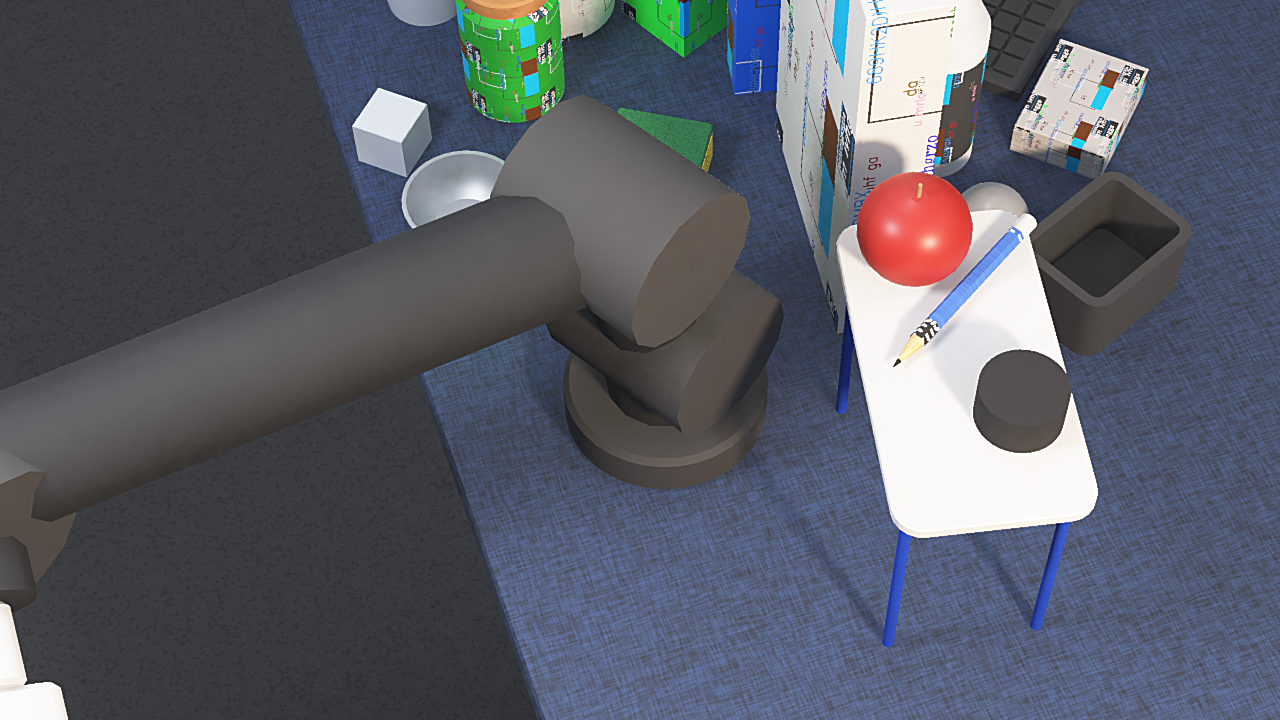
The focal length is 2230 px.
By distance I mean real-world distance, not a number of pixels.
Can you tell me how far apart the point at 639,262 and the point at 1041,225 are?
390 mm

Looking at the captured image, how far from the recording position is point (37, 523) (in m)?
1.217

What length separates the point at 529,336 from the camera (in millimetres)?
1512

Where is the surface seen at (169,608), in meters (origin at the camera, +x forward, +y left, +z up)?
(2.181, 0.461, -0.243)

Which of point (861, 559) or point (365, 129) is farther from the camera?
point (365, 129)

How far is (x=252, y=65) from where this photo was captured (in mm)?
2583

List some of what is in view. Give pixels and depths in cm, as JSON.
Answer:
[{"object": "cube", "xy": [392, 132], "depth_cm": 156.6}, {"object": "cap", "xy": [1021, 401], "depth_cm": 123.5}]

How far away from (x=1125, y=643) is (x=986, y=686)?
9.2 centimetres

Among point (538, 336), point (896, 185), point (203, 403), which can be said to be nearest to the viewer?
point (203, 403)

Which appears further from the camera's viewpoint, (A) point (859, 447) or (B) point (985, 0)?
(B) point (985, 0)

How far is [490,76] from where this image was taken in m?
1.576

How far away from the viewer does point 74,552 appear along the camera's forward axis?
2.218 meters

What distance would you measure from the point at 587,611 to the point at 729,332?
20.1 centimetres

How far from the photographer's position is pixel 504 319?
1235 millimetres

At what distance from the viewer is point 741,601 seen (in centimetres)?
139.4

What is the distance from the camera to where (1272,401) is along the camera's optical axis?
1.471 meters

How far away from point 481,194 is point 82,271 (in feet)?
3.205

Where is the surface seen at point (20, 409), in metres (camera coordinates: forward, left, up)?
(1.201, 0.334, -0.027)
